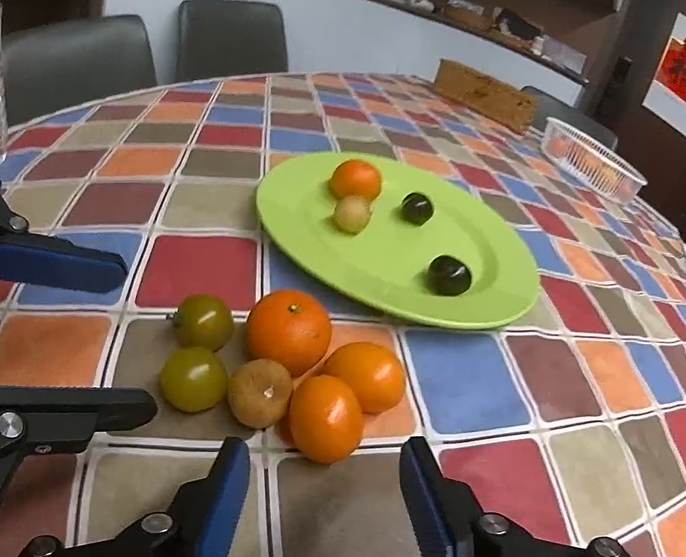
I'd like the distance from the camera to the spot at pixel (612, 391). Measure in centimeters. 24.5 cm
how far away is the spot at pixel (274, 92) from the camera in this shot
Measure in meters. 0.580 m
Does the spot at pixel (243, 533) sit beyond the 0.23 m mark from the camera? no
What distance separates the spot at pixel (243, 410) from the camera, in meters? 0.150 m
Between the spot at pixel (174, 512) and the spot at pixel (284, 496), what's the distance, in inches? 3.0 in
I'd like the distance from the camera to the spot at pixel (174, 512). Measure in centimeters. 7.5 cm
